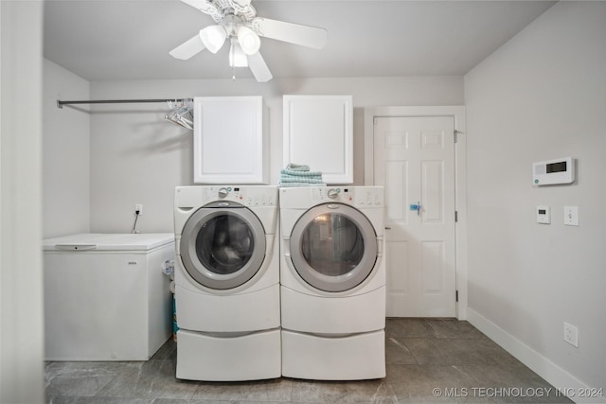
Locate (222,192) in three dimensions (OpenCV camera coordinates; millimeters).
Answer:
(-517, -61, 1578)

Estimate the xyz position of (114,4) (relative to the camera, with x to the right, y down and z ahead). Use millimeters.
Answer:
(-1176, -1232, 1521)

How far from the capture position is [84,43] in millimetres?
1903

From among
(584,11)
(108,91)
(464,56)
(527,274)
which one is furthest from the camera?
(108,91)

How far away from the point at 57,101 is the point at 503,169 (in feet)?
12.8

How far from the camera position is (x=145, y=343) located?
5.88ft

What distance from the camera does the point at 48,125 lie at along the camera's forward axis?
2148 millimetres

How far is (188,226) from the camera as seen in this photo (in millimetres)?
1579

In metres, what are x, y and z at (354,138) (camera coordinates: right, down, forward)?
(0.52, -0.64, 2.48)

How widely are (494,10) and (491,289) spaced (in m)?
2.08

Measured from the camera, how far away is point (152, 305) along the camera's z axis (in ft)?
6.08

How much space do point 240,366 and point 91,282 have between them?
1254 mm

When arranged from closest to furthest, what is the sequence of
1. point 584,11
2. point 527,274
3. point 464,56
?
point 584,11, point 527,274, point 464,56

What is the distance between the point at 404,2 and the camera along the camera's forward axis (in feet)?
4.99

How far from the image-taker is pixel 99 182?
8.23 feet

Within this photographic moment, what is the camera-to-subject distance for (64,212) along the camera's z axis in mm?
2281

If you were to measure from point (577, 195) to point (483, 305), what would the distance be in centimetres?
122

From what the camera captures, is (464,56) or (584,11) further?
(464,56)

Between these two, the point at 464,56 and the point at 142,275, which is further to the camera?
the point at 464,56

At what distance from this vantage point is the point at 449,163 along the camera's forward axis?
2.42 m

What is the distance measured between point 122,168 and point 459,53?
132 inches

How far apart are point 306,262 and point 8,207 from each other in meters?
1.40

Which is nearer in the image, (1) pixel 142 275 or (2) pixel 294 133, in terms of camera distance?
(1) pixel 142 275
